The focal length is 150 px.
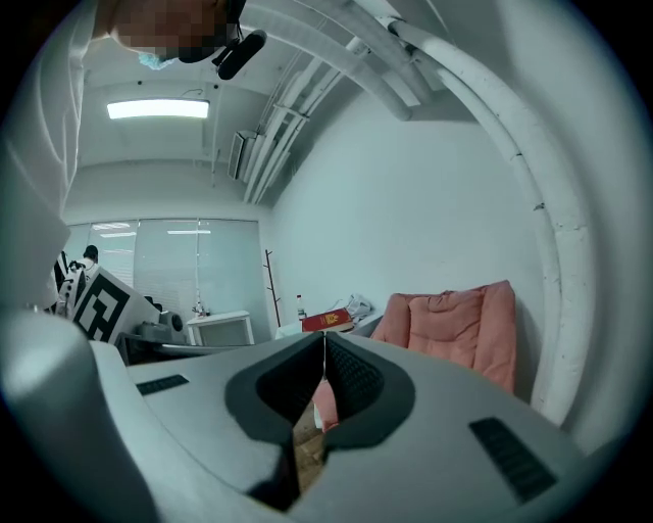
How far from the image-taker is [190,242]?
195.4 centimetres

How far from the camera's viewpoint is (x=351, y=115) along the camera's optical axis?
1215 mm

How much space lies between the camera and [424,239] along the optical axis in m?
0.81

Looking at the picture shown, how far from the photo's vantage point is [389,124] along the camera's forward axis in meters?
0.92

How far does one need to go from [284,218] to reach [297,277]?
1037 mm

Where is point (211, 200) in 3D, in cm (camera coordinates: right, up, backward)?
(-208.7, 102.3, -225.7)

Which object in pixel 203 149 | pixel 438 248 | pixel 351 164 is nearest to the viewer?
pixel 438 248

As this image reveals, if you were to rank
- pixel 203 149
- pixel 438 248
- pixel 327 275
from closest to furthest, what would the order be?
pixel 438 248 → pixel 327 275 → pixel 203 149

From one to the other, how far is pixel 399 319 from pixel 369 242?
1.936 feet

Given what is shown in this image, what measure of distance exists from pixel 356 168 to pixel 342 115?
0.78 meters

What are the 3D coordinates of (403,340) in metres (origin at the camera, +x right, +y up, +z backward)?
(0.376, -0.418, -0.690)

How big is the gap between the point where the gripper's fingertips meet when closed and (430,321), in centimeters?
76.0

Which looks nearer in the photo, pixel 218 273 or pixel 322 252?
pixel 322 252

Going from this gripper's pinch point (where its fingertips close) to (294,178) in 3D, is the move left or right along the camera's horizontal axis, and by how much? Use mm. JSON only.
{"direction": "left", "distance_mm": 533}

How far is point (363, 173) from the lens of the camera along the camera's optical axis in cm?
115.8

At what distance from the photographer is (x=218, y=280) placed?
2.13 meters

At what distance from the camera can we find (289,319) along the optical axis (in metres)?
2.28

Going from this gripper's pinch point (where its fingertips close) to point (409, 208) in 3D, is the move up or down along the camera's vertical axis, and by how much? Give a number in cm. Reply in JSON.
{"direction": "up", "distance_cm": 36.4}

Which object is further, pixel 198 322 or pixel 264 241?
pixel 264 241

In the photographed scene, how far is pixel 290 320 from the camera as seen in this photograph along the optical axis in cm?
226.0

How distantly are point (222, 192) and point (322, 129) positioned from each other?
209.0 centimetres

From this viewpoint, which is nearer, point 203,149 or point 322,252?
point 322,252

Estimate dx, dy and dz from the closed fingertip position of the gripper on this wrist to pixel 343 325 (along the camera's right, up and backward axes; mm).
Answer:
(78, -294, -657)

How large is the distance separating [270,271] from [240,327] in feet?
3.54

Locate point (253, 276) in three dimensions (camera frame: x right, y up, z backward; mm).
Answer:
(-1310, -307, -2496)

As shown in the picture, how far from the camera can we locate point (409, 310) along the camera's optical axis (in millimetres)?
769

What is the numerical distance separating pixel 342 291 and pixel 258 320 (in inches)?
71.11
